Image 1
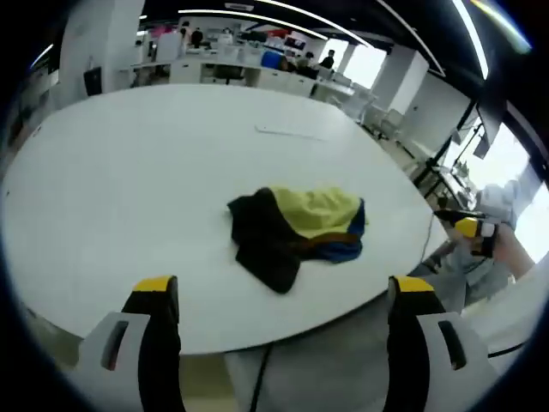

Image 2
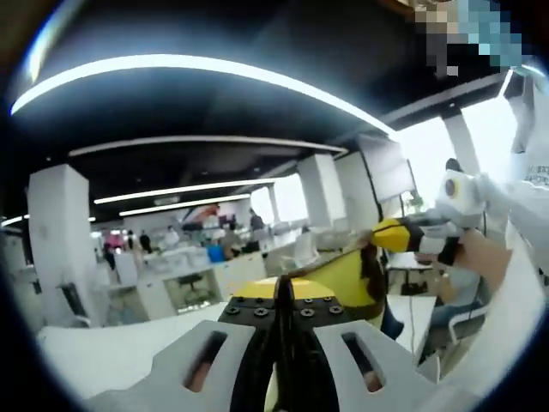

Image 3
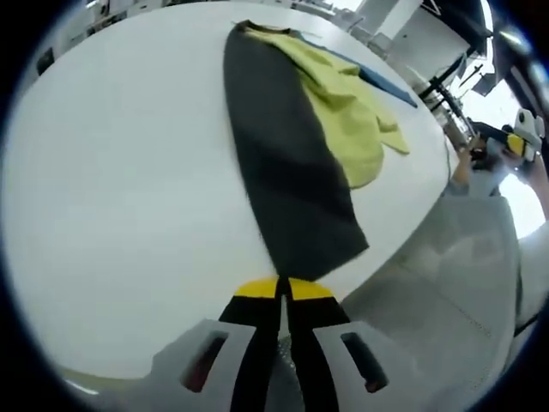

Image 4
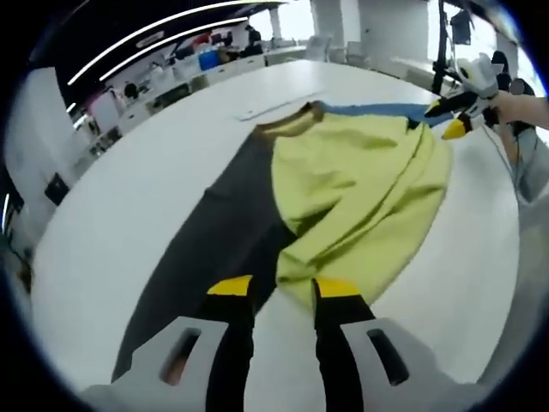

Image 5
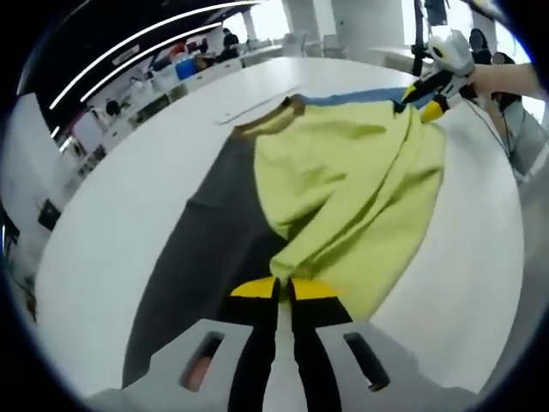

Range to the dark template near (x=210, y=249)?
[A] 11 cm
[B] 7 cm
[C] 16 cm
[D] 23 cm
C
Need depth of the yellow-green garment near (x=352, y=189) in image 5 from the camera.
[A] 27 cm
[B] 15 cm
B
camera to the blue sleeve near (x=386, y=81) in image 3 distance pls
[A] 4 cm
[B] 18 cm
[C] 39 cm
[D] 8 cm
C
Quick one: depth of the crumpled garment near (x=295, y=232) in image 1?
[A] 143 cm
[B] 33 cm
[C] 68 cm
B
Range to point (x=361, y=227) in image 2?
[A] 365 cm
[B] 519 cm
B
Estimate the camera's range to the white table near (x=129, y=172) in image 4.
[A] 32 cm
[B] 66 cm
A
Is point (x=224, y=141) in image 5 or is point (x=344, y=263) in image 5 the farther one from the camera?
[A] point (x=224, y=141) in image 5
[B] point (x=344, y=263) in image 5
A
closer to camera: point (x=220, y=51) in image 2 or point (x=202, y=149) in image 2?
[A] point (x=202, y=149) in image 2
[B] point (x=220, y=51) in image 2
B
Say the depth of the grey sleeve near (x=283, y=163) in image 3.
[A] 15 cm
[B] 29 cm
A
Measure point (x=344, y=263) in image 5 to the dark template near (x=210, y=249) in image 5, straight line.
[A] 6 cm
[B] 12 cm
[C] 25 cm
B
